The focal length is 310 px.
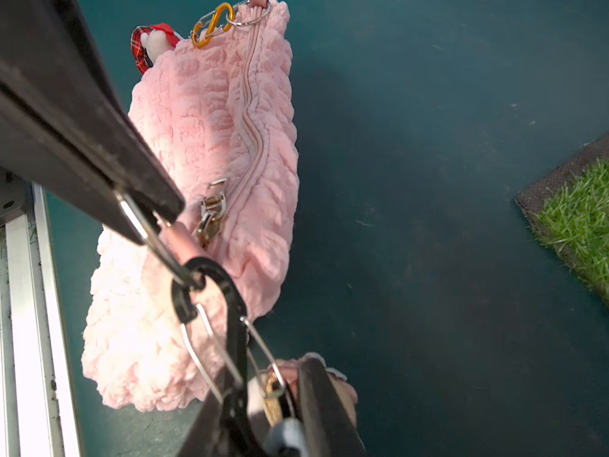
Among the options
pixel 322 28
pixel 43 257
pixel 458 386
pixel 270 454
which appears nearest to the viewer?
pixel 270 454

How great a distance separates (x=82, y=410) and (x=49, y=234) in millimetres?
159

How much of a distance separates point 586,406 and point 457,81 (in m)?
0.282

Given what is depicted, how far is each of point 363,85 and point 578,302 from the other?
0.838ft

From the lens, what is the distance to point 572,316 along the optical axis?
9.85 inches

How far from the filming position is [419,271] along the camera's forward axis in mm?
261

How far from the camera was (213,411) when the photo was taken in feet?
0.231

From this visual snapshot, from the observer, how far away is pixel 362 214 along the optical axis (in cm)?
28.1

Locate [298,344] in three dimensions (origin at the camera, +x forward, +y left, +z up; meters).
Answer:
(0.234, 0.006, -0.080)

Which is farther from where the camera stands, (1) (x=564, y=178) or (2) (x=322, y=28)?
(2) (x=322, y=28)

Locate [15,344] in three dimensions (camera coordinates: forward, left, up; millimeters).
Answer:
(223, 240, -90)

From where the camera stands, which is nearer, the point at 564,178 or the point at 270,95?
the point at 270,95

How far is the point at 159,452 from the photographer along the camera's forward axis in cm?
20.0

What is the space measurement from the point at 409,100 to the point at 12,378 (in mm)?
433

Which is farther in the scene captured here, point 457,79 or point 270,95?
point 457,79

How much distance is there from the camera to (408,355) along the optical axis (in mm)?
235

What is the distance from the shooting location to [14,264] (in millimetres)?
251

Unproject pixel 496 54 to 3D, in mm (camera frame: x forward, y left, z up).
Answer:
(371, -210, 182)

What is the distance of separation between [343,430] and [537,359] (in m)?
0.226

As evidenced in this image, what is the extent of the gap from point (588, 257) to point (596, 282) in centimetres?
1.7

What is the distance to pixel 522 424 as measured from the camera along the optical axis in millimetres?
221

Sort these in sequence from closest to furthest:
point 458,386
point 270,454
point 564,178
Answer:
point 270,454 → point 458,386 → point 564,178

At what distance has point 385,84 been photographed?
351 mm
